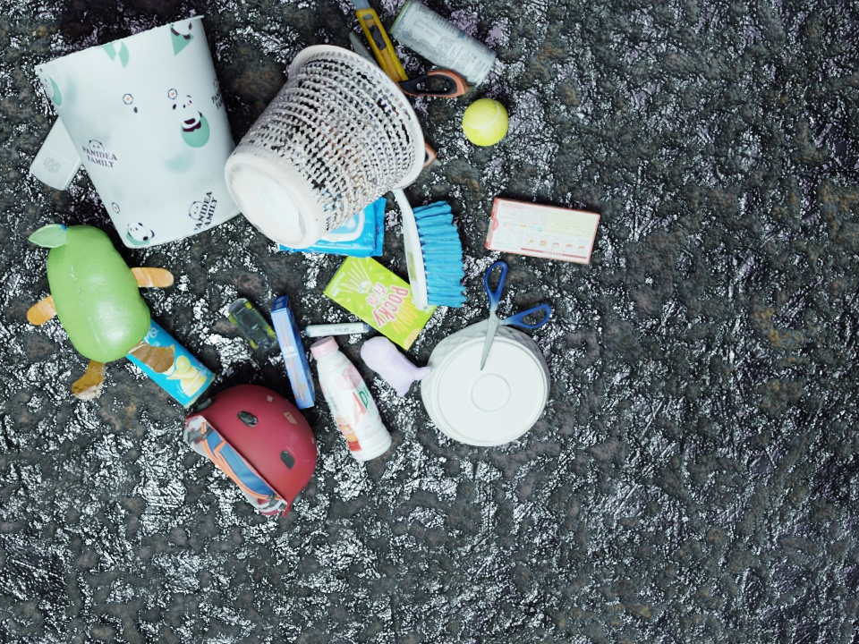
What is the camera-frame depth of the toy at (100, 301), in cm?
114.5
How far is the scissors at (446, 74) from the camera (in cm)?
116.3
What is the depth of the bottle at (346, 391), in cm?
127.6
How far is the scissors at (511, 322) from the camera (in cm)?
123.9
